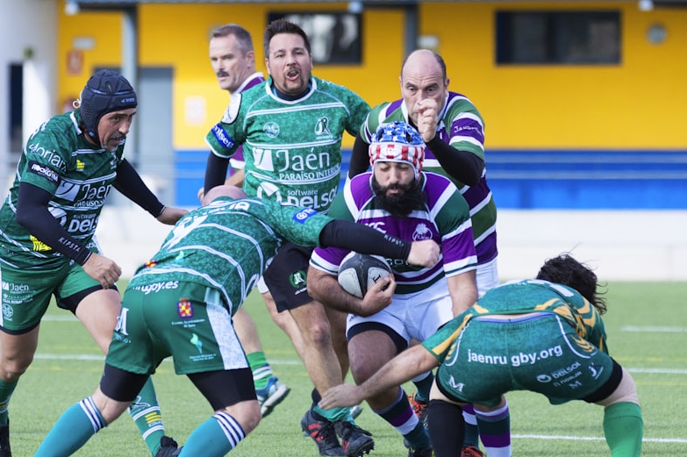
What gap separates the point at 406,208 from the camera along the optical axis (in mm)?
13113

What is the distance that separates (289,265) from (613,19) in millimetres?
31165

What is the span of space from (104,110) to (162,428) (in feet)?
5.46

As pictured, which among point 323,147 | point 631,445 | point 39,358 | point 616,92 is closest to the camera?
point 631,445

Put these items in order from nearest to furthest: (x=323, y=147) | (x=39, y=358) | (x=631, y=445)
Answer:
(x=631, y=445), (x=323, y=147), (x=39, y=358)

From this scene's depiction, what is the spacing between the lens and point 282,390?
18.1 m

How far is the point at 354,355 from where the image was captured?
13513 millimetres

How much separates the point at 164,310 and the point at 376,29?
124ft

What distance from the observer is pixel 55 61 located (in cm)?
5282

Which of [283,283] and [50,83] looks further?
[50,83]

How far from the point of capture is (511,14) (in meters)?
48.0

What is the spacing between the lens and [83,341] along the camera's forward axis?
27.1 m

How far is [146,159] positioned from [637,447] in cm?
3921

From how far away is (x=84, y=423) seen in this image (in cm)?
1202

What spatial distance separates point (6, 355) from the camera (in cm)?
1443

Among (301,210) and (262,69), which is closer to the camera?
(301,210)

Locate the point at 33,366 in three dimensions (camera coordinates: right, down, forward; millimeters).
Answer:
(-2455, 1092, 23441)

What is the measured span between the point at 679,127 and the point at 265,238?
35.5m

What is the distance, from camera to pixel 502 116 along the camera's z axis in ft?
158

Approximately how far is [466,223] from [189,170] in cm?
3690

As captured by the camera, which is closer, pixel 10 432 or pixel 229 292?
pixel 229 292

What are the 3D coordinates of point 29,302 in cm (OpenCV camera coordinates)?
(-151, 36, 1425)

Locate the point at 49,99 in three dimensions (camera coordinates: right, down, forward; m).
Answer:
(-5.17, -2.27, 52.04)
